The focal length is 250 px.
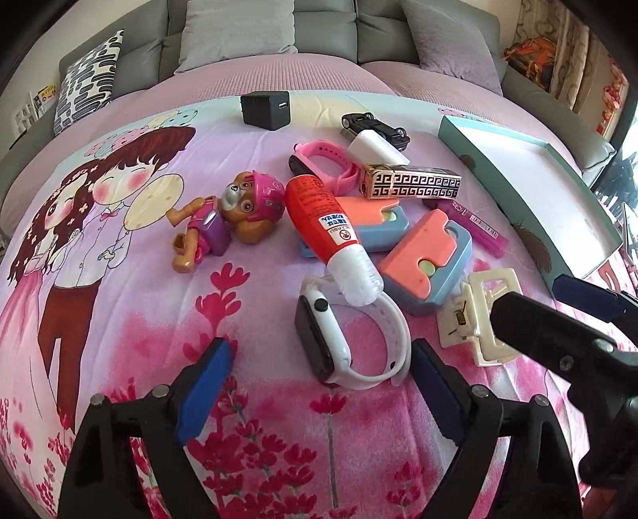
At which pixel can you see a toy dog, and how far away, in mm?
(239,207), 135 mm

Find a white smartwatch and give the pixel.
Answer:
(350, 339)

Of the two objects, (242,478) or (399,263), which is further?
(399,263)

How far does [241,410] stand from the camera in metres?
0.100

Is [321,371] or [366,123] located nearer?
[321,371]

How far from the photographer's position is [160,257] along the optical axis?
0.142 metres

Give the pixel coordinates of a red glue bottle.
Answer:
(327,223)

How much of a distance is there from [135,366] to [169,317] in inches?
1.47

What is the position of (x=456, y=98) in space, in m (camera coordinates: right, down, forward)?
(0.323, -0.411, 0.392)

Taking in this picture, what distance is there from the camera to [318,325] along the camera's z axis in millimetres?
95

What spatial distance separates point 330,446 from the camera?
9.3 cm

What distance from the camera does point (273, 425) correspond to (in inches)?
3.83

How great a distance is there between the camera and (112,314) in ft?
0.385

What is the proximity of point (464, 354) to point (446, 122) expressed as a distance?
24.9 cm

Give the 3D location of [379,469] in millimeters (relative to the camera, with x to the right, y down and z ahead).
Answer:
(29, 91, 86)

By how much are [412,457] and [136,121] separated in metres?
0.557

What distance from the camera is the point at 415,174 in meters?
0.145

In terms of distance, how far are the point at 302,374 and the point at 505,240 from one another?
17.5cm

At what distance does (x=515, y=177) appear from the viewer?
0.688 feet

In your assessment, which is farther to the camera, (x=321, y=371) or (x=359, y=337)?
(x=359, y=337)
